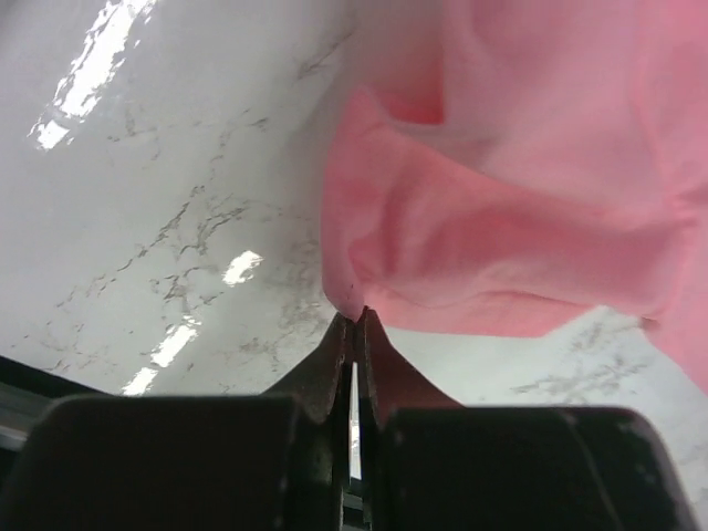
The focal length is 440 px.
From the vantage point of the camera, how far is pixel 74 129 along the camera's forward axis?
11.5cm

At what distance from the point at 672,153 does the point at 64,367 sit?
236 millimetres

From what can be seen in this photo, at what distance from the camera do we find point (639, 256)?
0.577 feet

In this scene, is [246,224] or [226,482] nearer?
[226,482]

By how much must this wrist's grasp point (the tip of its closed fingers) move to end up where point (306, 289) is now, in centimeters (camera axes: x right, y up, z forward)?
(-1.8, 1.1, 1.0)

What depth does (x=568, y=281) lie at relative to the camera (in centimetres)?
17.3

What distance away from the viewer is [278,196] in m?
0.14

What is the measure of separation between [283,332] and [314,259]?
0.113ft

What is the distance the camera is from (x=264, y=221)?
0.464ft

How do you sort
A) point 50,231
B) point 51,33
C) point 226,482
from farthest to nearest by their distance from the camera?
point 50,231 > point 51,33 > point 226,482

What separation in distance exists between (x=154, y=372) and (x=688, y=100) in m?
0.22

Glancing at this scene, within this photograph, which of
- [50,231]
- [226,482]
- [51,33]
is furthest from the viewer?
[50,231]

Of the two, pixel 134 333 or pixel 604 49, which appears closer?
pixel 604 49

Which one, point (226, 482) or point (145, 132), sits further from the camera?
point (145, 132)

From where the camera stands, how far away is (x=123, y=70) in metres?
0.11

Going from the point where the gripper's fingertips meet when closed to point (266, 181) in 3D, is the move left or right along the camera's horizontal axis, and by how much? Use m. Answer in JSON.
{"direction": "left", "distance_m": 0.028}

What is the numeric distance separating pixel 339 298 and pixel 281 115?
0.209ft

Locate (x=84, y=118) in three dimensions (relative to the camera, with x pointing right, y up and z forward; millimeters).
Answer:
(-73, 40, 114)

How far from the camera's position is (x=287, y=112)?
4.91 inches

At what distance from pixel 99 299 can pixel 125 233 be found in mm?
27

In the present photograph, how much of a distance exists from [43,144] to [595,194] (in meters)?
0.18

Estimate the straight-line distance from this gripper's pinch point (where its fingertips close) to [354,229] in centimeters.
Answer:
3.2

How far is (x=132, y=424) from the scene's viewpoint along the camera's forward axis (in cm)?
3.3

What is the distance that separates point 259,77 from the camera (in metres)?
0.12

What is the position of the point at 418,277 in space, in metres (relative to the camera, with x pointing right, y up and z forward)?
(0.022, -0.004, 0.161)

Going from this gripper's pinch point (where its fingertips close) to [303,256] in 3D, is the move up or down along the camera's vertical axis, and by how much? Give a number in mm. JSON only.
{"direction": "up", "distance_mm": 23}

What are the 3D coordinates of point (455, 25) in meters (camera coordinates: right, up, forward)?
(0.027, 0.068, 0.120)
